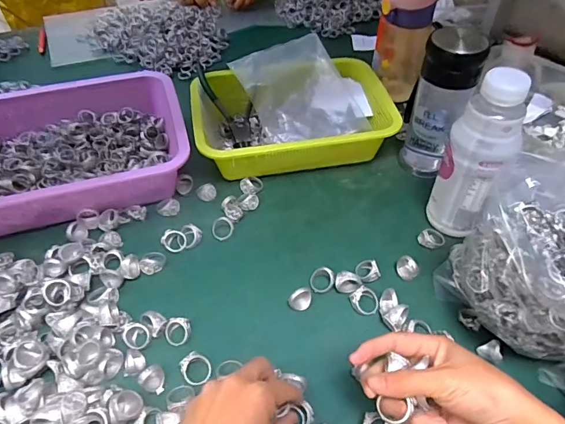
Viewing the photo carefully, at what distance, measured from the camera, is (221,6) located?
92.3cm

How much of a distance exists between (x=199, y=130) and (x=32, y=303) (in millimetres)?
268

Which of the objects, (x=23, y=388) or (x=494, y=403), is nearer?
(x=494, y=403)

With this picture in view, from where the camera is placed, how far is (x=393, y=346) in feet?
1.114

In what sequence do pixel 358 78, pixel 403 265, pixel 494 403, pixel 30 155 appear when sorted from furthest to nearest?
pixel 358 78 > pixel 30 155 > pixel 403 265 > pixel 494 403

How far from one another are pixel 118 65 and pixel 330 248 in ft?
1.774

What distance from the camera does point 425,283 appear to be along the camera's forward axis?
0.471m

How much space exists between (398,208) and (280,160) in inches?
6.56

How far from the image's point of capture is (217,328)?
1.439 feet

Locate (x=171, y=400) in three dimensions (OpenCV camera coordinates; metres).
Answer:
(-0.101, 0.170, 0.389)

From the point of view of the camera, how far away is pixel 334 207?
556mm

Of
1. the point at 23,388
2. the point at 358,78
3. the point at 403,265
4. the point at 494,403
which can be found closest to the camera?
the point at 494,403

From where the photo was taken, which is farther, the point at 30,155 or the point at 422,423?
the point at 30,155

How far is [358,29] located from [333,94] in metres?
0.315

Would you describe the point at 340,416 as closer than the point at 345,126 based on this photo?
Yes

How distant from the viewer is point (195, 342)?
43.0 centimetres

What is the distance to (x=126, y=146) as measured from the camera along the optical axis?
1.895 ft

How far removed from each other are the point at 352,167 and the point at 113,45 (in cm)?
52.4

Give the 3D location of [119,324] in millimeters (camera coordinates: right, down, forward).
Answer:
(-164, 113, 433)

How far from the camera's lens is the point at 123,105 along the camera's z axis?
2.087 feet

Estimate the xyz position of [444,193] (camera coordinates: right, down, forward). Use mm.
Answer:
(185, -21, 490)

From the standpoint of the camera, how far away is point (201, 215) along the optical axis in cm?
53.8

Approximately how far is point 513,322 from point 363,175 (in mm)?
281
